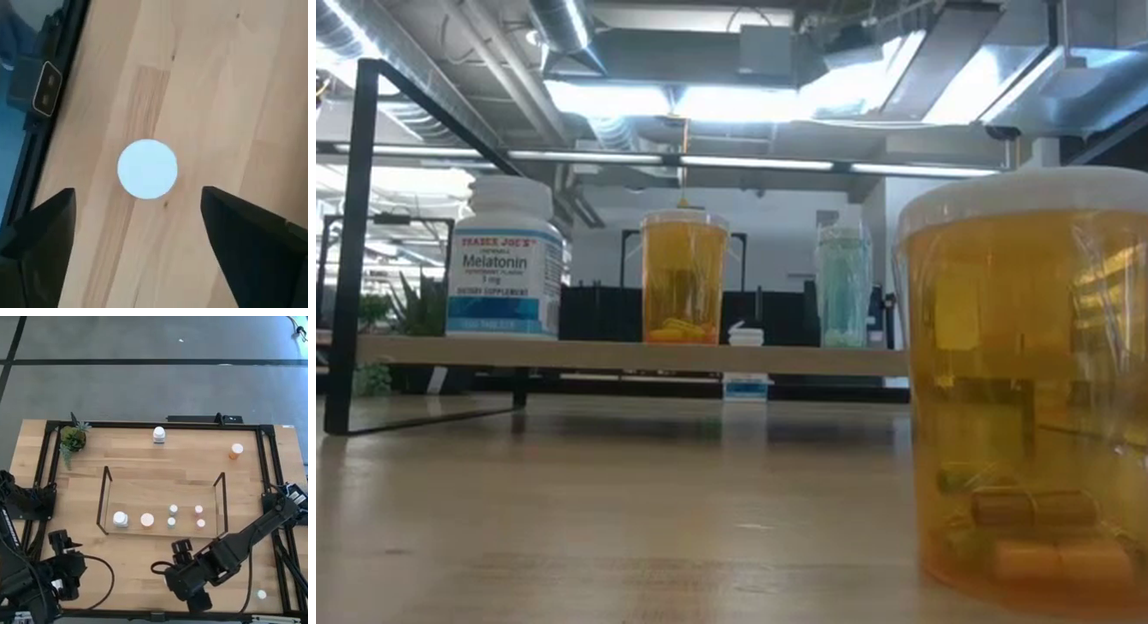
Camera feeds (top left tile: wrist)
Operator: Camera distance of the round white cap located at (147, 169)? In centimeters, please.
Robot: 20.8 centimeters
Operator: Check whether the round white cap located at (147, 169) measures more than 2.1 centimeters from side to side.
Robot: Yep
